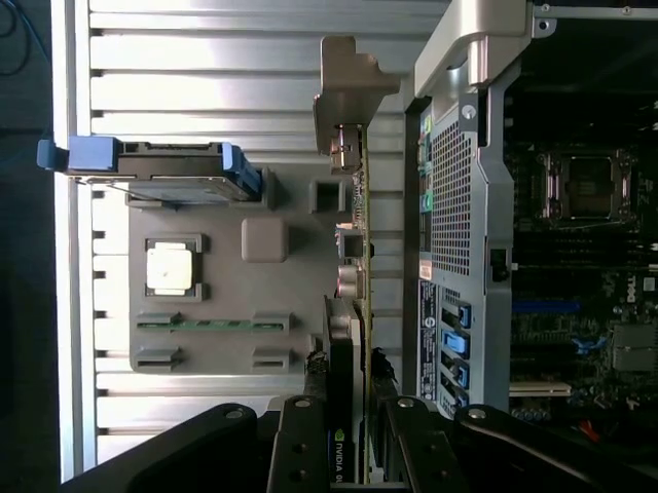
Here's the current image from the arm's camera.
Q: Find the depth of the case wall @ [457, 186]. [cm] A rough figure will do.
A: 29 cm
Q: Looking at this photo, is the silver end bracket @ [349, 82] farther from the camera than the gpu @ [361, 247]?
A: No
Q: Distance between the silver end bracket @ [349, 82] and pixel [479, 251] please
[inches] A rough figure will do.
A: 6 in
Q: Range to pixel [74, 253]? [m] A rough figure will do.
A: 0.40 m
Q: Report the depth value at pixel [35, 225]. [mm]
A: 1287 mm
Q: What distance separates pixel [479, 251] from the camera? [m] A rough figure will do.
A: 0.25 m
